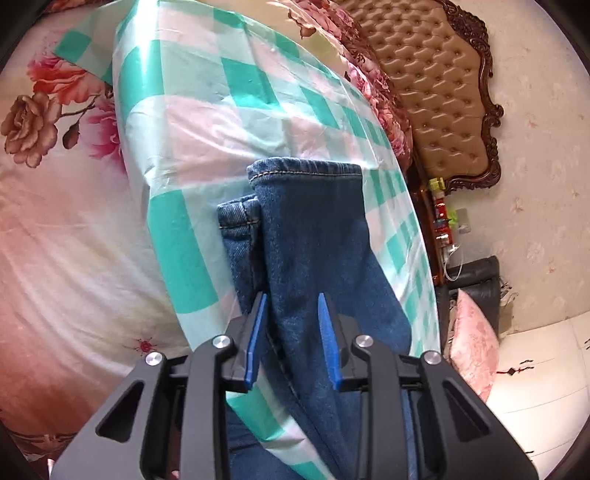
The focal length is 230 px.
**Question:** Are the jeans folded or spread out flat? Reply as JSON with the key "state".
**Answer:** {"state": "folded"}

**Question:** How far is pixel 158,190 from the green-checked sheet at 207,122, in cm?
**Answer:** 5.3 cm.

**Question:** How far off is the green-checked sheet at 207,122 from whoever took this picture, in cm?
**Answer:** 11.4 cm.

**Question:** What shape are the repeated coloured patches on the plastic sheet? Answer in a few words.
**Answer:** Squares, in a checked pattern

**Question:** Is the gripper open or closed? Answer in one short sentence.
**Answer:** The gripper is open.

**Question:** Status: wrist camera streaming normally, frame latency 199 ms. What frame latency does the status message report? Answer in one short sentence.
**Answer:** The reported frame latency is 199 ms.

